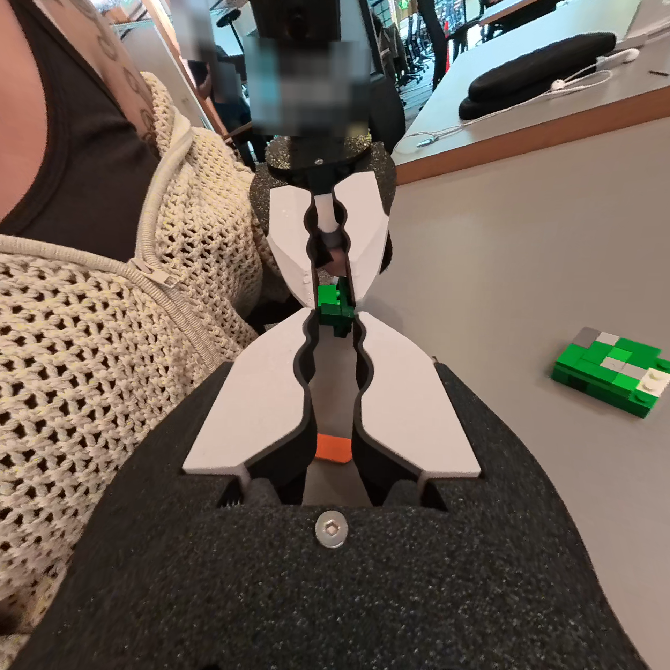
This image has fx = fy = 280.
Can you tell me whether the spot at (584,460) or the spot at (459,575) is closer to the camera? Use a full sentence. Answer: Measured from the camera, the closer of the spot at (584,460) and the spot at (459,575) is the spot at (459,575).
Depth to the spot at (345,416), please. Use a full sentence. Answer: The range from the camera to the spot at (345,416) is 20.2 cm.
Find the distance between the spot at (146,380) and the spot at (455,261). Use a full sentence. Answer: distance from the spot at (146,380) to the spot at (455,261) is roughly 27.4 cm
How far does the spot at (455,261) lie from the point of view of this shot? Use a full sentence. Answer: The camera sees the spot at (455,261) at a depth of 27.7 cm.
Which one is farther, camera-wise: the spot at (146,380) or the spot at (167,575)? Use a full sentence. Answer: When the spot at (146,380) and the spot at (167,575) are compared by camera distance, the farther is the spot at (146,380).
i need the depth for the spot at (491,208)
Use a full sentence. Answer: Seen from the camera, the spot at (491,208) lies at a depth of 31.8 cm.
How far does the spot at (167,575) sit from the spot at (345,416)? Use a full sentence. Answer: Between the spot at (345,416) and the spot at (167,575), the distance is 16.3 cm.
